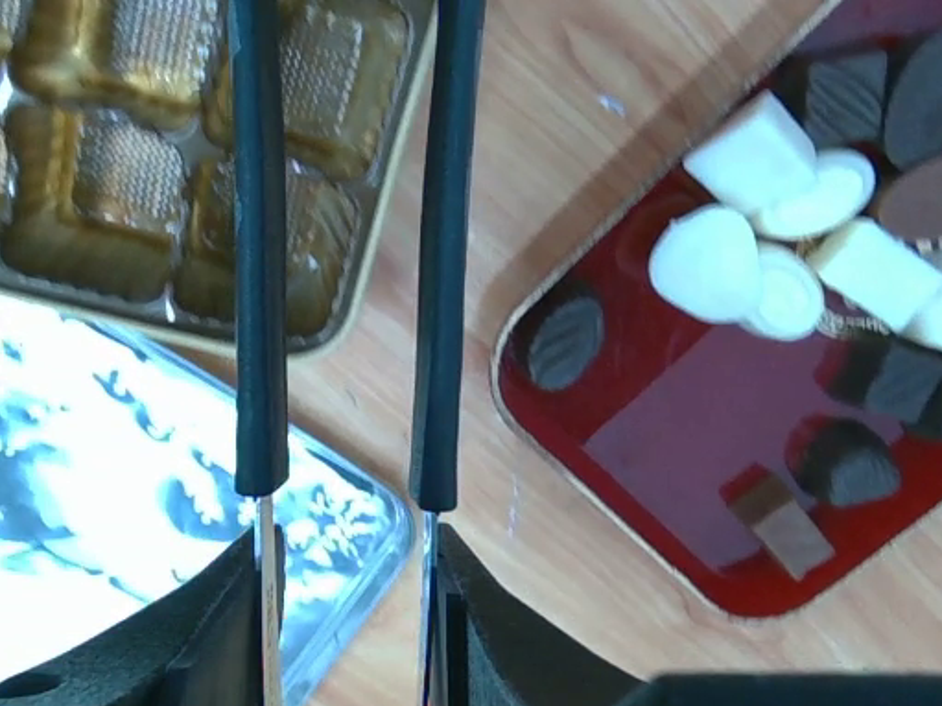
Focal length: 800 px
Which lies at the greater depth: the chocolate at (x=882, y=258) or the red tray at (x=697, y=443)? the red tray
